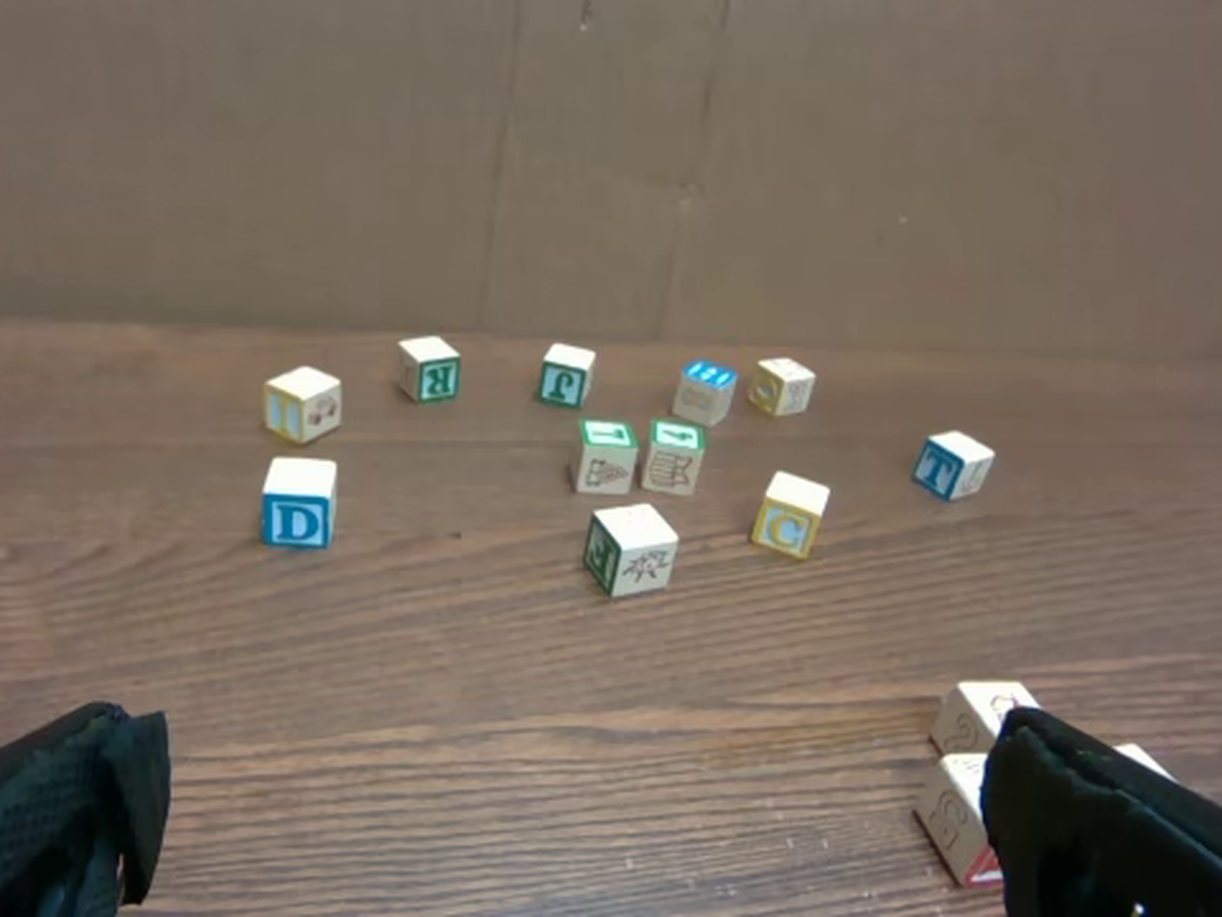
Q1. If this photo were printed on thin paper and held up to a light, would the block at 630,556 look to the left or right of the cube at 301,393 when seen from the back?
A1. Left

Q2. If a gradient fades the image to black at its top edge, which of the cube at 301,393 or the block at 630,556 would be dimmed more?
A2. The cube

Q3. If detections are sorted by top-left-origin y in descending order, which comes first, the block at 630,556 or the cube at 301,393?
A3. The block

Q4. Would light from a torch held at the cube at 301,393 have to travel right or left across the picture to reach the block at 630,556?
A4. Right

